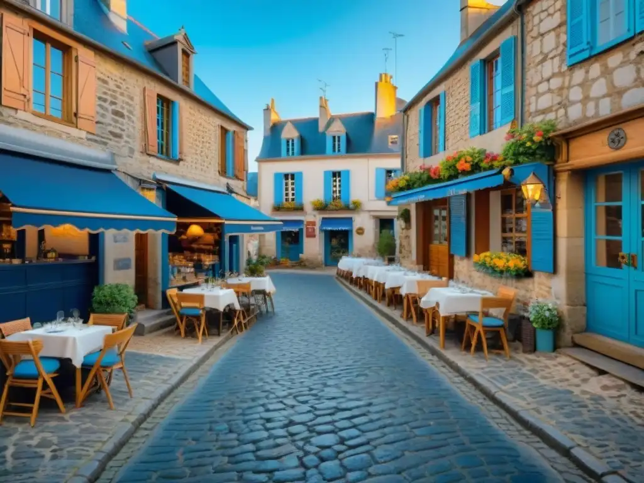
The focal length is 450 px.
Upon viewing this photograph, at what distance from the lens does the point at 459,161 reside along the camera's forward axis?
868cm

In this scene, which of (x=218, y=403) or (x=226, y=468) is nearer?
(x=226, y=468)

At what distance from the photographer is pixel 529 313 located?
6.50 m

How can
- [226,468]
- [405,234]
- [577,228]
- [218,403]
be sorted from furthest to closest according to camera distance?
1. [405,234]
2. [577,228]
3. [218,403]
4. [226,468]

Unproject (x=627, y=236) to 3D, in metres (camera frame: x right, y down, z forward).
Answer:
(3.78, -0.06, 5.61)

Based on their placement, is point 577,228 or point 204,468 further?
point 577,228

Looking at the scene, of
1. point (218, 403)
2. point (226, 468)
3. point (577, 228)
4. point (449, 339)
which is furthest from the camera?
point (449, 339)

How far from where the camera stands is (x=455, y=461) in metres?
3.48

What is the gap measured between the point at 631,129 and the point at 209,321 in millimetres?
7626

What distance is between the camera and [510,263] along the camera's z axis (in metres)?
7.21

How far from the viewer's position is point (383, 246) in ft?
68.3

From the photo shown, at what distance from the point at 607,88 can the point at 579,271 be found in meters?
2.40

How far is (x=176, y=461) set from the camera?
353 cm

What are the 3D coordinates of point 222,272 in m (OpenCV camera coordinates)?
(-2.77, 0.87, 12.71)

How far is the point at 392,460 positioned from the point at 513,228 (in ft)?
20.6

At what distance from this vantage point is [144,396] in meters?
4.79

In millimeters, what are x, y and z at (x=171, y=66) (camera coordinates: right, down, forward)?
(-3605, -4192, 10867)

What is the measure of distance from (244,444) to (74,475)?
1259 millimetres

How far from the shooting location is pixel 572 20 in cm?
610

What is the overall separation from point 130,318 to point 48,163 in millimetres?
2921

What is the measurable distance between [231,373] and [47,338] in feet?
7.23

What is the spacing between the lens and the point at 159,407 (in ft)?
15.5

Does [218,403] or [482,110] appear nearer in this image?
[218,403]
